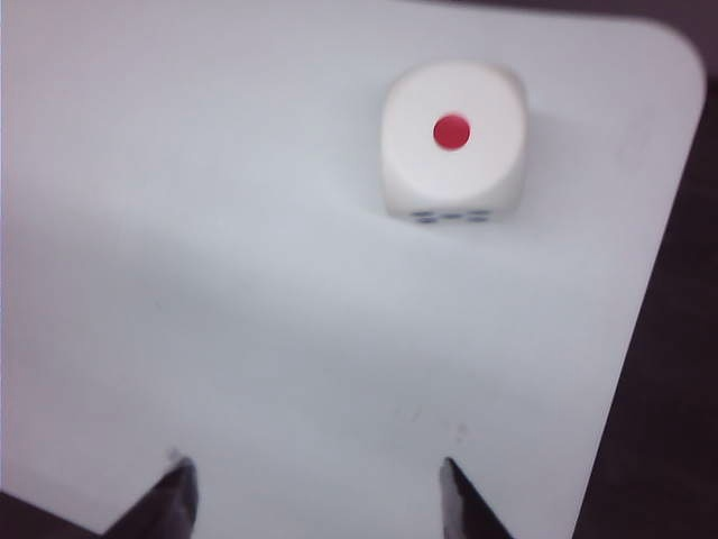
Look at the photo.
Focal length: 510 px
Is the point at [139, 211] further back in the scene than the point at [548, 427]? Yes
What's the distance to the point at [414, 348] from the camera position? Measure in cm. Number only. 36.6
So how far is the point at [145, 437] from the point at [414, 348]? Measure in cm. Number only. 21.8
At what distance from the camera does the point at [145, 437] appear? Measure in cm. Number only. 39.2
How much distance lies between the point at [597, 83] and the point at [623, 253], point to point? Measure in cm. Number only. 11.9
the depth at the point at [597, 83]? Measure in cm. Number only. 35.5
Please give distance of the point at [139, 211] from the point at [548, 427]. Measure in cm. Number only. 34.6
Checking: how far is the point at [662, 176] from my camera right now? Measure in cm. Number only. 34.5
